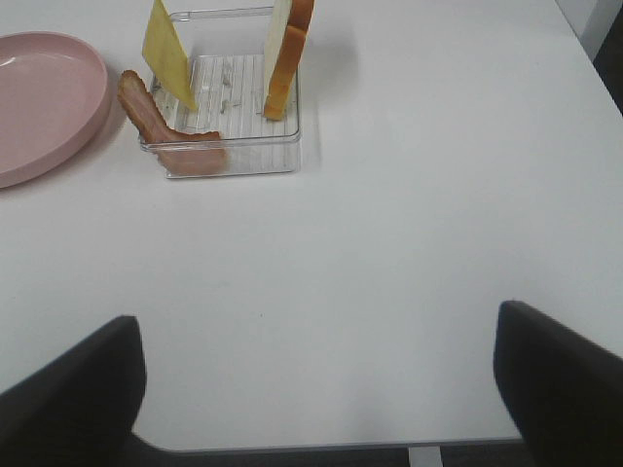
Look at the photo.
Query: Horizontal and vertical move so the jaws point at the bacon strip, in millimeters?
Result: 133 mm to the left, then 18 mm up.
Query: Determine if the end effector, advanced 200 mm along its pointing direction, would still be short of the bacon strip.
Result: Yes.
